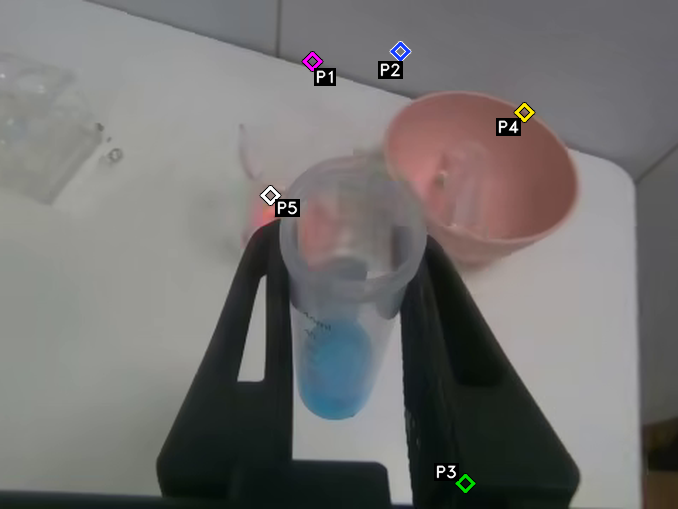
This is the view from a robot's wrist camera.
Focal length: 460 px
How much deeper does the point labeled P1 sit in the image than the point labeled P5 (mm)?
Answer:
92
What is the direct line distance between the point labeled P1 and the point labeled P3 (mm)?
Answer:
492
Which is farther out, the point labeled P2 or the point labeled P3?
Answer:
point labeled P2
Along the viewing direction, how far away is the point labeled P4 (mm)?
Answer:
392
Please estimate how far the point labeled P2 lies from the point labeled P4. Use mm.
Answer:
138
